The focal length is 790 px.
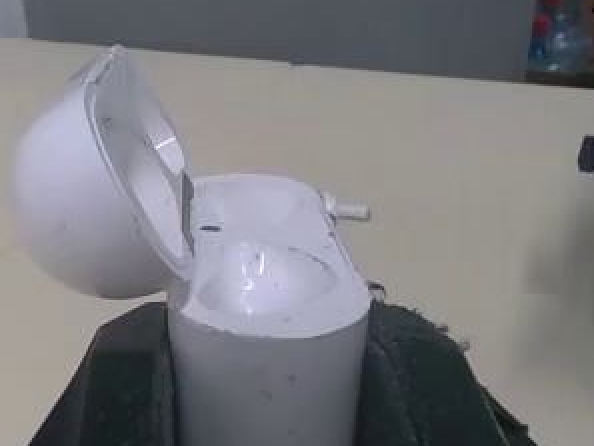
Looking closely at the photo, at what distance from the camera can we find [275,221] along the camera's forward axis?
90 mm

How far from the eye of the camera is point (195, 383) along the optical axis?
7.8 cm

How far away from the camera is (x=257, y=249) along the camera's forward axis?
84 millimetres

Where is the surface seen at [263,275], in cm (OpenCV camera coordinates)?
(-0.4, 0.5, 8.0)

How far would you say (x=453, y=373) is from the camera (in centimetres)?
7.6

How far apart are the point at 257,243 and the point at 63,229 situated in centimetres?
2.1

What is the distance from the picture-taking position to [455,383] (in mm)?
75

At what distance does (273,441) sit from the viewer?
0.08m

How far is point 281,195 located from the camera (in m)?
0.10

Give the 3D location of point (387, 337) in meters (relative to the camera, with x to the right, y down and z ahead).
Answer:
(0.009, 0.012, 0.082)

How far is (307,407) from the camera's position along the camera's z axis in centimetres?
7.7

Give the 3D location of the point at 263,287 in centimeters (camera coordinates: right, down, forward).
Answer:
(-0.4, 0.7, 7.9)

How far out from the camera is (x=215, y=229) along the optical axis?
0.09 meters
